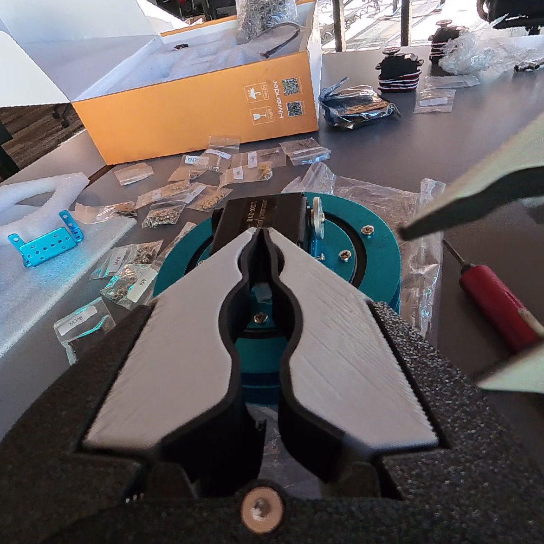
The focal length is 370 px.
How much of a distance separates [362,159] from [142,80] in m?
0.397

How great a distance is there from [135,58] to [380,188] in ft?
1.609

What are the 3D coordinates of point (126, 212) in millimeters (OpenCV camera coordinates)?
(-154, -61, 386)

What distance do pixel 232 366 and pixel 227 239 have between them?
3.58 inches

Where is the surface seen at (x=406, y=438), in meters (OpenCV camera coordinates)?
(0.023, 0.029, 0.065)

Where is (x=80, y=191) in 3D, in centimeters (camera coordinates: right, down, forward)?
(-23.3, -9.7, 44.5)

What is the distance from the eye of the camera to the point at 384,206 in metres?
0.313

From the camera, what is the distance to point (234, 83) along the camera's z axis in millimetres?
409

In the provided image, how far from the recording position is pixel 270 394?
0.507ft

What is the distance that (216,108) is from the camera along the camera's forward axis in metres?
0.429

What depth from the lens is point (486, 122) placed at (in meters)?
0.384

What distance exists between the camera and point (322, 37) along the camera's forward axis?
3.421 metres

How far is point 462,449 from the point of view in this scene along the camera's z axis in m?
0.064

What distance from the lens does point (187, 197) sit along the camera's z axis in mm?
390

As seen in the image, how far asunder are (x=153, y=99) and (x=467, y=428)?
460 mm

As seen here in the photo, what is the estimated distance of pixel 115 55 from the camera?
23.20 inches

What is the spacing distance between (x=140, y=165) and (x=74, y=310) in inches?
9.32
